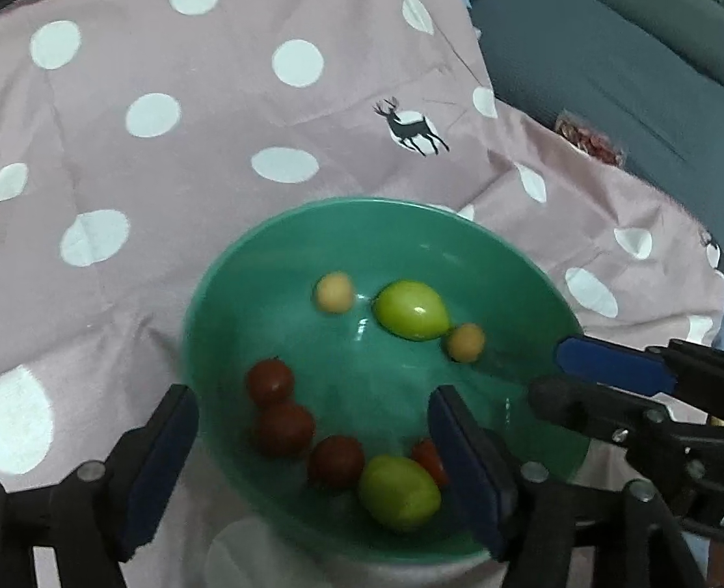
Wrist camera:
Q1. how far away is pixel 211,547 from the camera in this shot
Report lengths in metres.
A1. About 0.152 metres.

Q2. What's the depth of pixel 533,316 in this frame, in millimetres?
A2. About 233 millimetres.

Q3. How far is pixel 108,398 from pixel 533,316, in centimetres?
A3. About 26.0 centimetres.

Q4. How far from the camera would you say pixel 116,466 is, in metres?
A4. About 0.067 metres.

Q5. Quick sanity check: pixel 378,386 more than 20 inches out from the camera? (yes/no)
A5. No.

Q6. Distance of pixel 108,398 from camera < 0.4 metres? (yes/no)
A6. Yes.

